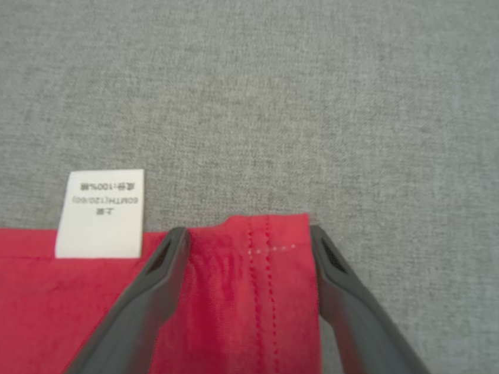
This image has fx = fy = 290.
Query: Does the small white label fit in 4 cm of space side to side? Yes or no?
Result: yes
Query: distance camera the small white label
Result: approx. 8.8 cm
